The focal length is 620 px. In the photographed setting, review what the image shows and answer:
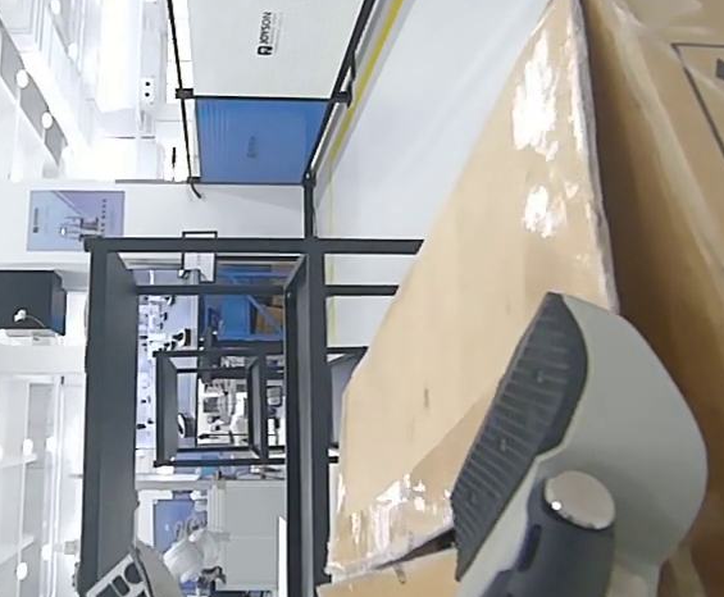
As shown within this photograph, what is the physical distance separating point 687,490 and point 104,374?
2.934 feet

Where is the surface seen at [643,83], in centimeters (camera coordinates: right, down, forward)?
(5.6, -4.2, 13.2)

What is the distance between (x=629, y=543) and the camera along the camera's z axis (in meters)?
0.086

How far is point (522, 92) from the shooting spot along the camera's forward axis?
0.152 metres

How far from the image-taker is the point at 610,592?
3.35 inches

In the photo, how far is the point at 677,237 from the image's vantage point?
0.405ft

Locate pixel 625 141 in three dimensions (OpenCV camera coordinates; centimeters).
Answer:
(5.2, -3.0, 13.3)

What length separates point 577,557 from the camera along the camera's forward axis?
7.8cm

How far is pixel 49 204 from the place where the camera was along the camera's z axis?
349.8 cm

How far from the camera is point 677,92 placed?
0.132m

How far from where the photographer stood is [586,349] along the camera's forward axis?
9.6 cm

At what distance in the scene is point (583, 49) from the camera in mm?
135

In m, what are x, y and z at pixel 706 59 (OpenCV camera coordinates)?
(0.071, -0.049, 0.138)
